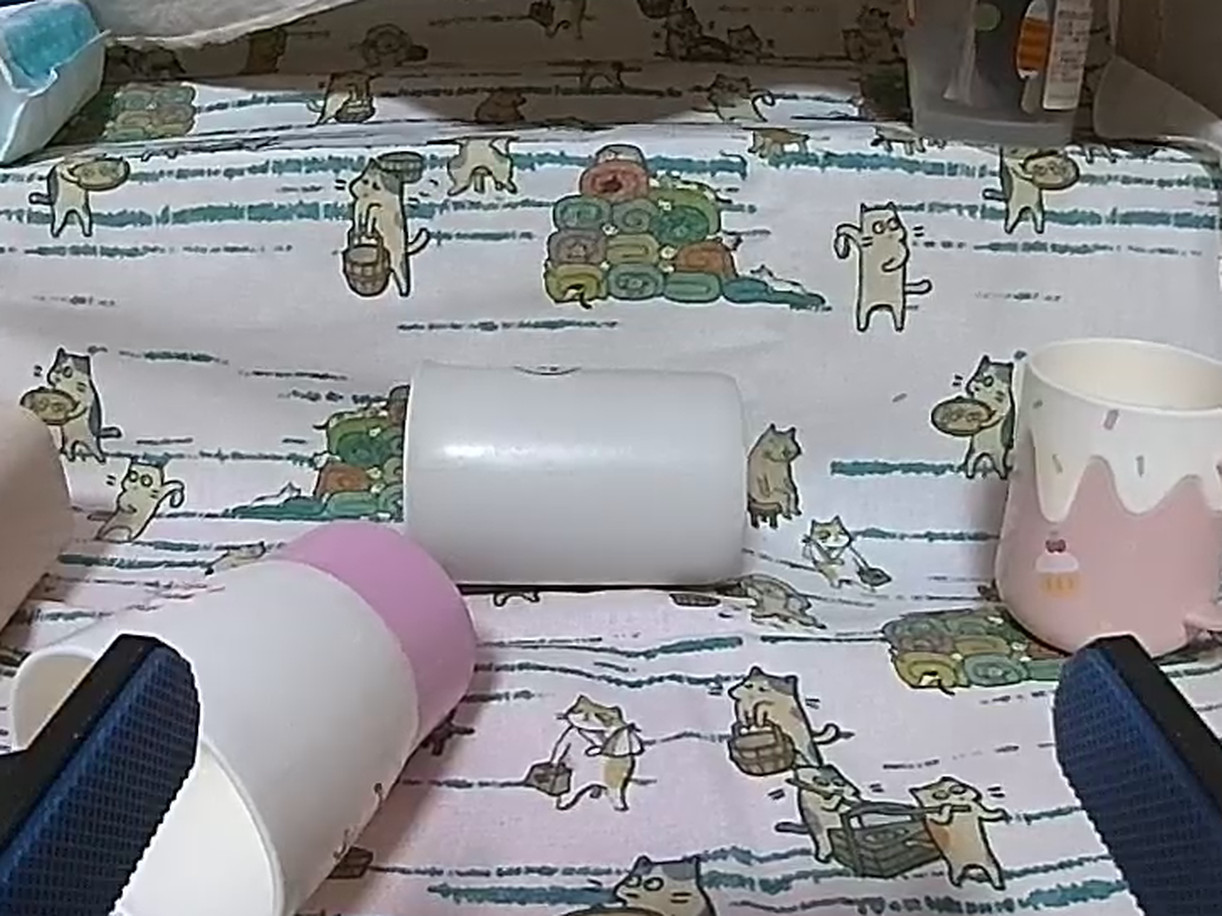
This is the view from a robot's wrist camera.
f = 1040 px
How wide should I open the fingers to get around the white cup at pixel 530,473?
A. 32 mm B. 72 mm C. 21 mm D. 48 mm
Answer: B
Looking at this picture, how long is the white cup at pixel 530,473?
A. 110 mm B. 50 mm C. 239 mm D. 23 mm
Answer: A
Of the two, the pale pink mug at pixel 1128,434 and the white cup at pixel 530,473, which one is farther back?
A. the white cup B. the pale pink mug
Answer: A
